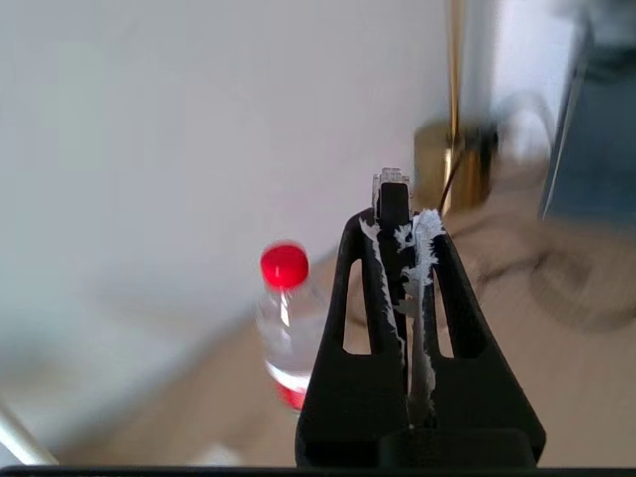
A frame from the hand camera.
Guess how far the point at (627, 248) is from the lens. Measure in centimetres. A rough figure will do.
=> Estimated at 52 centimetres.
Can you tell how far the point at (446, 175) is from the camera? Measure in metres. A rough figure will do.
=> The point at (446, 175) sits about 0.61 metres away.
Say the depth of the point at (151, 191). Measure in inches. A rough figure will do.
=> I'd estimate 16 inches.
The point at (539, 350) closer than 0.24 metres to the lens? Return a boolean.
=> False
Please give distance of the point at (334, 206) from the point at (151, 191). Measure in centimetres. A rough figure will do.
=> roughly 25 centimetres
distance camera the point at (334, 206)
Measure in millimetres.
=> 590 millimetres or so.
